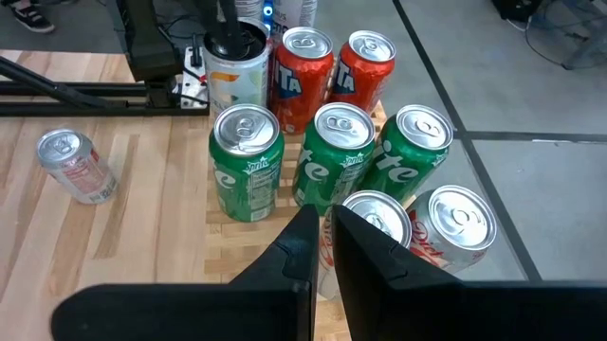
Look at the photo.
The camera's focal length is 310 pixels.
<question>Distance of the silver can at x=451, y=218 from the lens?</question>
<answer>About 22.9 centimeters from the camera.</answer>
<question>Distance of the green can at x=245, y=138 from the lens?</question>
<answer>About 24.3 centimeters from the camera.</answer>
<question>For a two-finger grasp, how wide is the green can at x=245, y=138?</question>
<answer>About 5.6 centimeters across.</answer>
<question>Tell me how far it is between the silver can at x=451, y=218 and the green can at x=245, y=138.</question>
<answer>approx 16.8 centimeters</answer>
